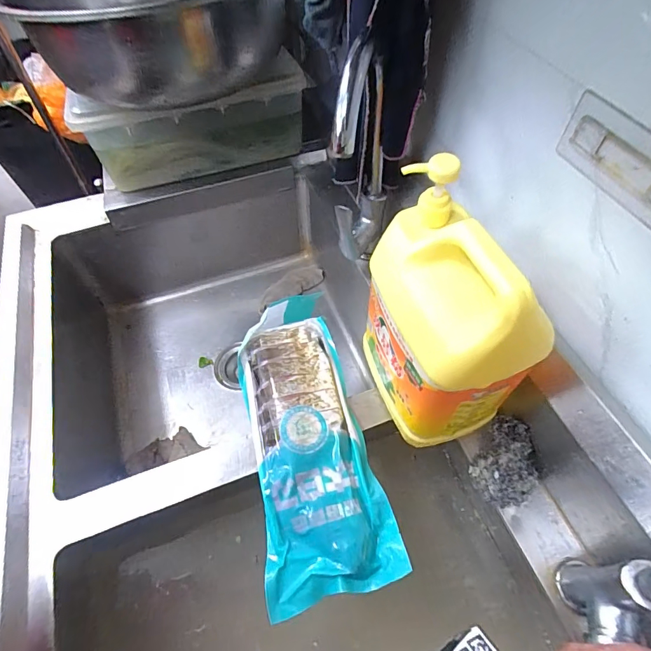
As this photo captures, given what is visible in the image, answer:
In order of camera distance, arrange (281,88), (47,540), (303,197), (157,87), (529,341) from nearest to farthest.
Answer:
(529,341)
(47,540)
(157,87)
(281,88)
(303,197)

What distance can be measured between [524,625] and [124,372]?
82.2cm

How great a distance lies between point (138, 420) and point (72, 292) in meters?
0.31

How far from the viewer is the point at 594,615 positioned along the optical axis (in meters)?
0.38

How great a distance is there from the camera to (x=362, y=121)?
1.675 ft

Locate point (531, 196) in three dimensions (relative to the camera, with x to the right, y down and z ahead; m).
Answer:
(0.228, -0.143, 0.450)

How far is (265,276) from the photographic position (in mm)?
1028

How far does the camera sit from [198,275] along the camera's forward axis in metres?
0.99

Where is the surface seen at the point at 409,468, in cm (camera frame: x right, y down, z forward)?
(12.8, 21.8, 61.8)

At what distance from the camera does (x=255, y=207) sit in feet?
2.94

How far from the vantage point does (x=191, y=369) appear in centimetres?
89.1

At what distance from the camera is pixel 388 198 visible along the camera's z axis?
64.2 centimetres

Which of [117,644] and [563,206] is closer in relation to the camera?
[563,206]

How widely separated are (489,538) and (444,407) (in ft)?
0.84

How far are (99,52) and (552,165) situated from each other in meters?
0.61

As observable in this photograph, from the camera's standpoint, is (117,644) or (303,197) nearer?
(117,644)

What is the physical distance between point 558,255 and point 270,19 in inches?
21.49

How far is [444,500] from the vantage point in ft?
1.96

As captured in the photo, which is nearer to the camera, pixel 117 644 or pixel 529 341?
pixel 529 341

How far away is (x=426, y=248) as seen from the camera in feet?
1.28

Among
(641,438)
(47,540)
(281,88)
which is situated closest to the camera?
(641,438)

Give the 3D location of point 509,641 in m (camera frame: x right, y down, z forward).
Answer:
(0.220, 0.378, 0.486)

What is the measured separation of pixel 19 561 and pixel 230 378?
0.48 meters
